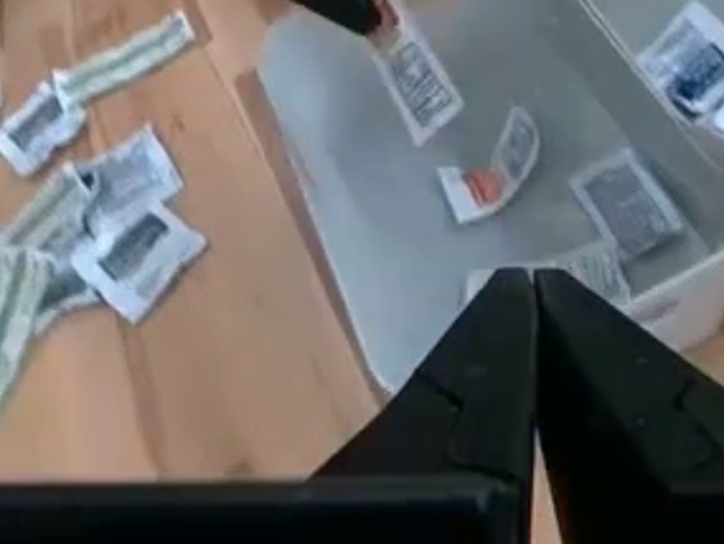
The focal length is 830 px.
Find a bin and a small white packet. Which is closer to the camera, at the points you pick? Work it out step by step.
Bin: pixel (524, 47), depth ≈ 41.5 cm
Small white packet: pixel (478, 191), depth ≈ 37.2 cm
Depths: 37.2 < 41.5
Closer to the camera: small white packet
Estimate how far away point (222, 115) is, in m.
0.45
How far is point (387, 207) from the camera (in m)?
0.39
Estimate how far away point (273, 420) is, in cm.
34.6
